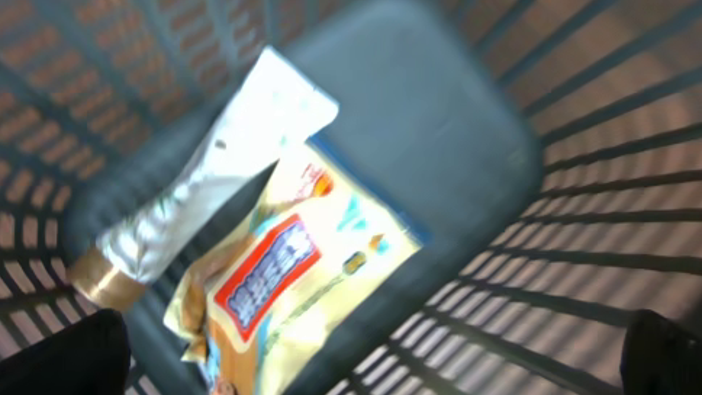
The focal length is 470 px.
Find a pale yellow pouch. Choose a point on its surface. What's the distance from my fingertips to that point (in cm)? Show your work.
Where the fingertips would meet: pixel (363, 336), depth ≈ 9.5 cm
Pale yellow pouch: pixel (273, 286), depth ≈ 34.1 cm
Forward = object depth - fingertip depth = 34.1 - 9.5 = 24.6 cm
Right of the fingertips ≈ -6.7 cm
Down from the fingertips ≈ 5.1 cm
Straight-line distance = sqrt(forward^2 + right^2 + down^2) = sqrt(24.6^2 + (-6.7)^2 + 5.1^2) = 26.0 cm
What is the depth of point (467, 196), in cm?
40.7
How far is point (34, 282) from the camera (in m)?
0.281
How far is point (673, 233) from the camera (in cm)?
23.4
